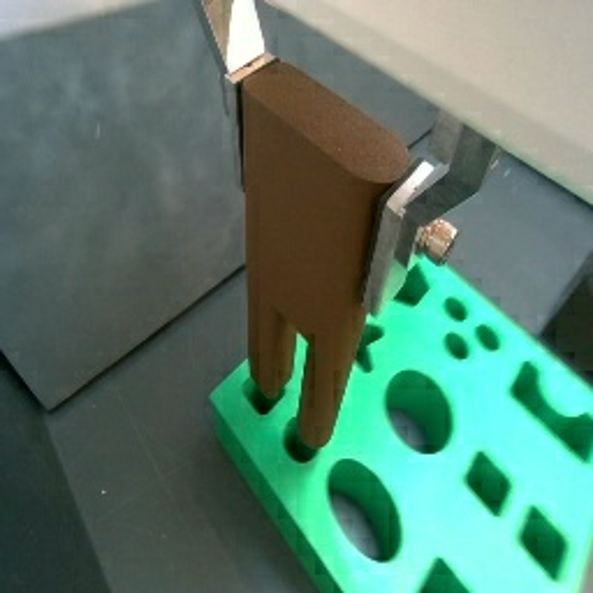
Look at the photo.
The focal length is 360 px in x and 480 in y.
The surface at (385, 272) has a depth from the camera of 5 in.
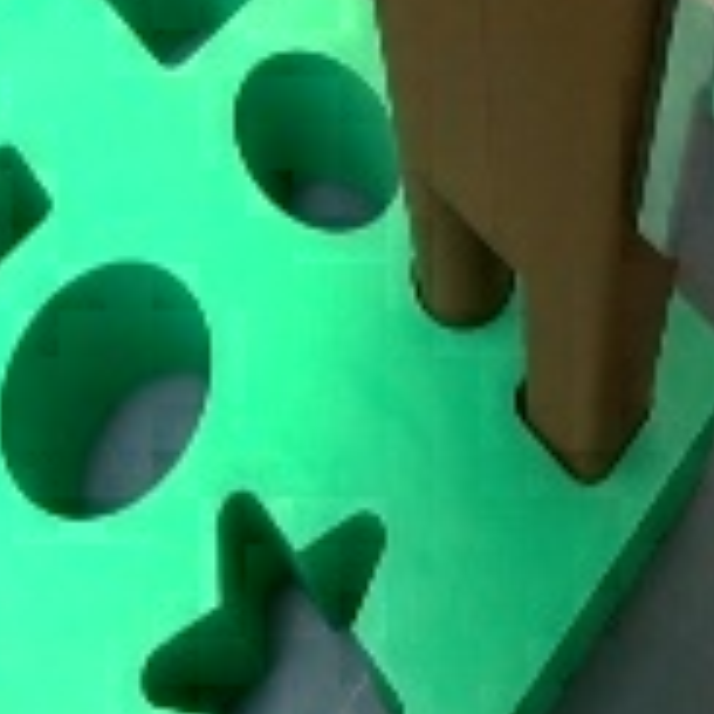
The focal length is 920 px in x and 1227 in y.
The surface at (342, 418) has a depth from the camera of 9 in.
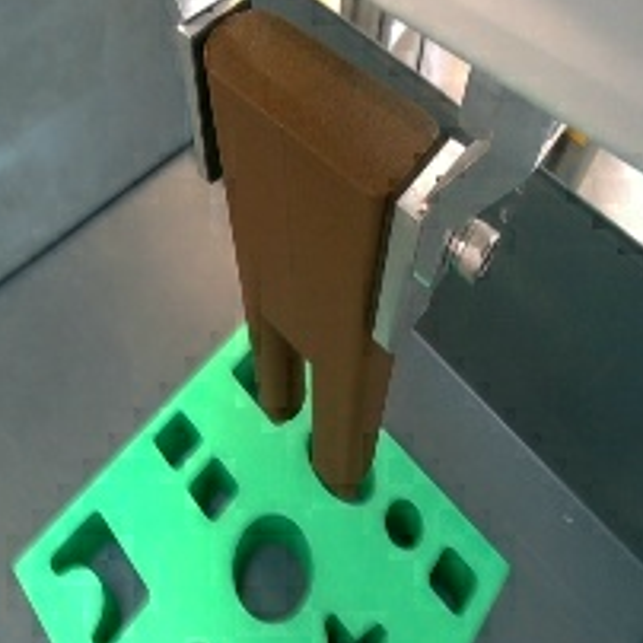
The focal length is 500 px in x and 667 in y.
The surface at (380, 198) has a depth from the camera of 4 in.
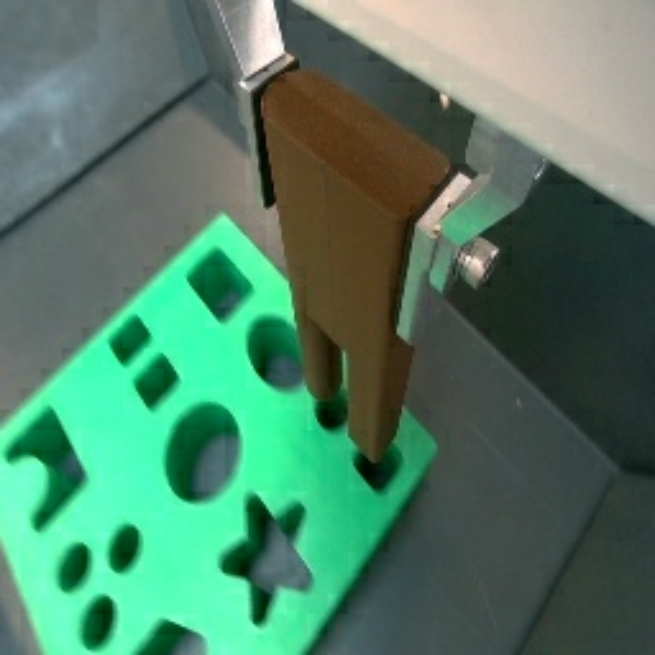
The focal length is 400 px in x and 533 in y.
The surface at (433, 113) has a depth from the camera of 11 in.
